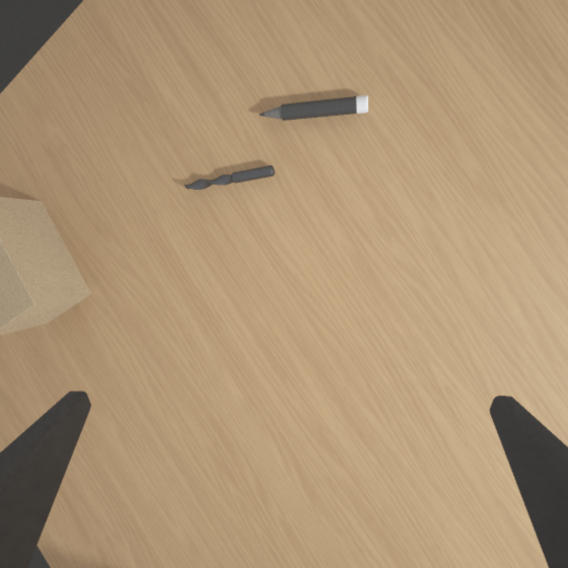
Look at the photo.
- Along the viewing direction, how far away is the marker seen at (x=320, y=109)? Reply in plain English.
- The camera is 13.7 inches from the marker seen at (x=320, y=109).
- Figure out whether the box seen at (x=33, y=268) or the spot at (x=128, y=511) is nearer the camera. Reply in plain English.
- Looks like the box seen at (x=33, y=268).
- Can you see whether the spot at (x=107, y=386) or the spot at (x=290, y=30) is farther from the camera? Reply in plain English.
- the spot at (x=107, y=386)
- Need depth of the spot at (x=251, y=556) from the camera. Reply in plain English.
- It's 17.1 inches away.
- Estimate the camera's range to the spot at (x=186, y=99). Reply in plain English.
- I'd say 15.5 inches.
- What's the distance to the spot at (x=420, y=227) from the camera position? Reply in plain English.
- 13.8 inches, roughly.
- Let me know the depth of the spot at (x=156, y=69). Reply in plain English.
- 15.6 inches, roughly.
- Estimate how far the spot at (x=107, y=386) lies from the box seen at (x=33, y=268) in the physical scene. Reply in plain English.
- It comes to 6.2 inches.
